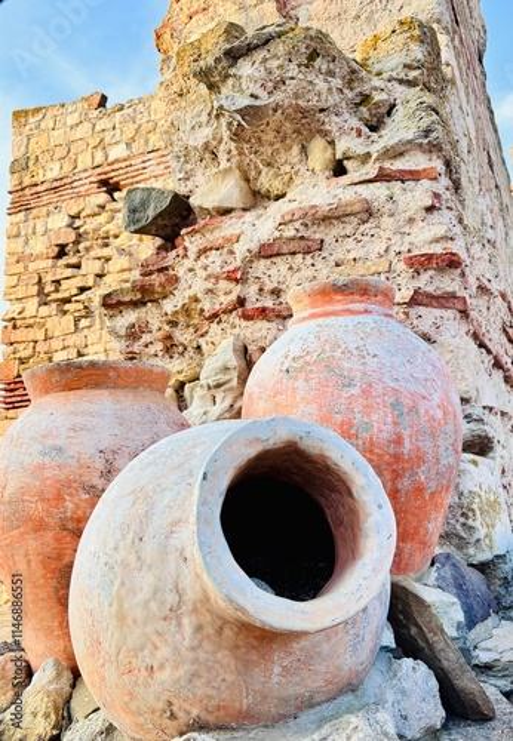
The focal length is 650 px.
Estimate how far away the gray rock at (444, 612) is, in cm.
143.4
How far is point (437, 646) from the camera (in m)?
1.274
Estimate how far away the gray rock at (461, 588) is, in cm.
174.7
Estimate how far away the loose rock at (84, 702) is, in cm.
137.6
